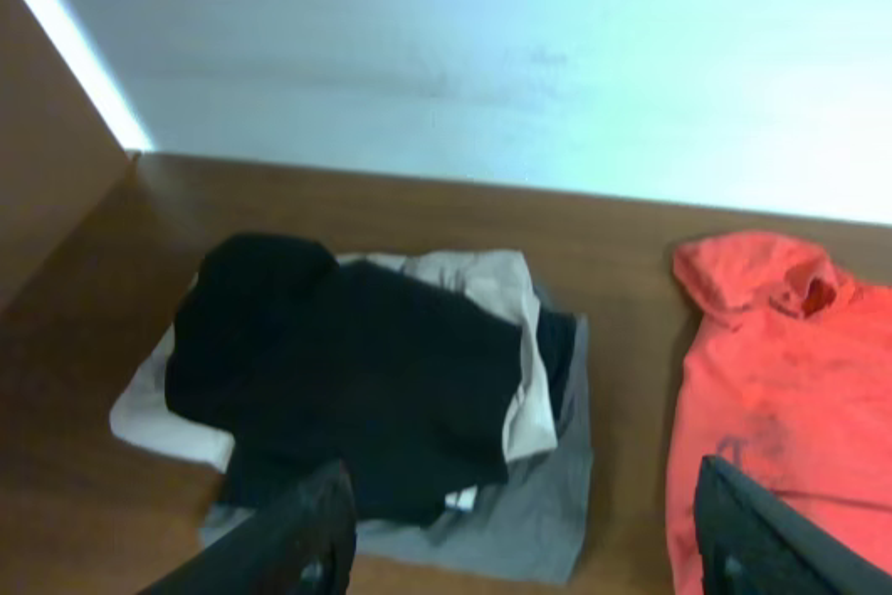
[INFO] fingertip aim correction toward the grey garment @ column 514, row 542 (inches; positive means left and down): (0, 10)
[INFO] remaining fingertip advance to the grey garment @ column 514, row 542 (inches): 8
